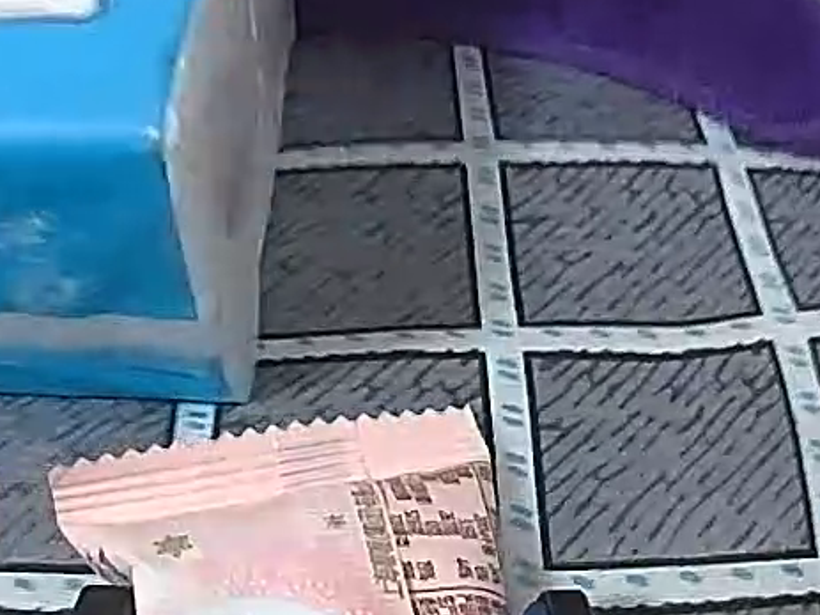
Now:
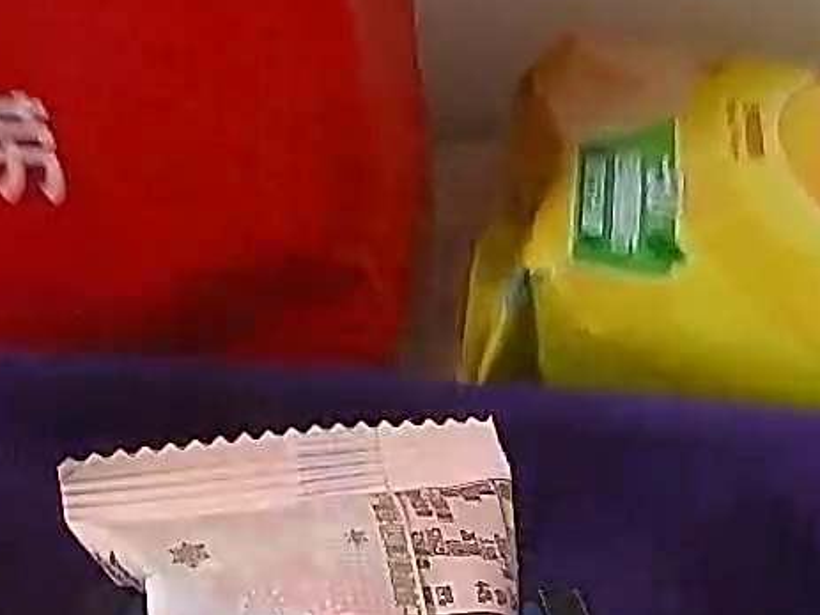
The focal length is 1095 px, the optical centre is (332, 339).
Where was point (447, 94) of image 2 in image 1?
out of view
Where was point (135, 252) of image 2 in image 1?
out of view
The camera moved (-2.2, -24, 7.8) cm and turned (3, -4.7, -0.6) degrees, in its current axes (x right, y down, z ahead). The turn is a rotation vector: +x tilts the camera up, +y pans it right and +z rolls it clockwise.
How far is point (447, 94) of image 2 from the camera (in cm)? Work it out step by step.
In image 1: out of view, so can't triangulate
Depth ≈ 34.7 cm
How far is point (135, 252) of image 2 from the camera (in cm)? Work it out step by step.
In image 1: out of view, so can't triangulate
Depth ≈ 24.1 cm
